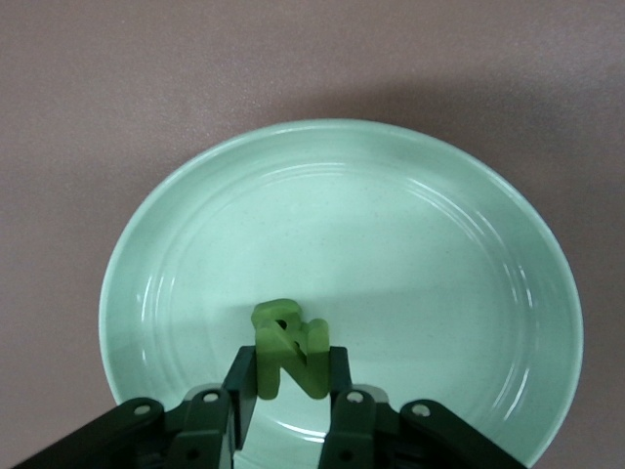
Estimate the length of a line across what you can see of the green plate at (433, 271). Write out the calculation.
Physical span ≈ 17.9 cm
Edges: (118, 242), (580, 313)
Span in pixels = sqrt((580 - 118)^2 + (313 - 242)^2) = 467 px
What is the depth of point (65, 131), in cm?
16.4
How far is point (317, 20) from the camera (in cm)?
14.5
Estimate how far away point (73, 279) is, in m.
0.185
